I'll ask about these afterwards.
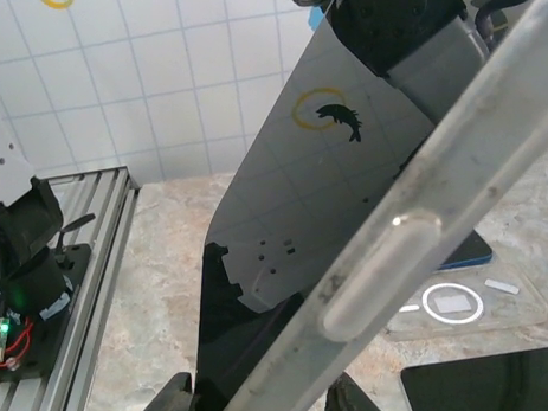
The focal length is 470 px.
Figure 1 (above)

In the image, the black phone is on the right.
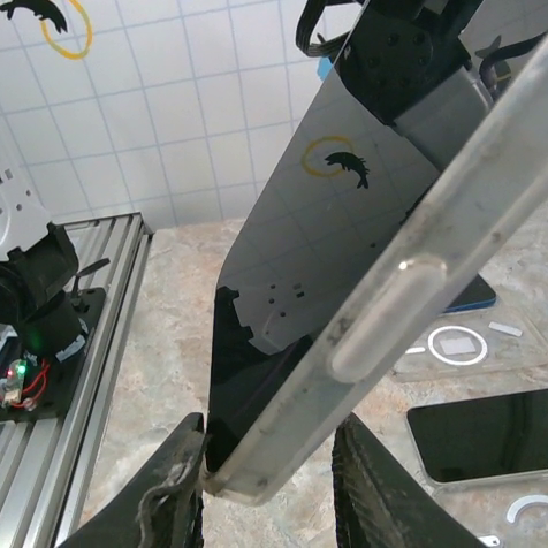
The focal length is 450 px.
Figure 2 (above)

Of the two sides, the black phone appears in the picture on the right.
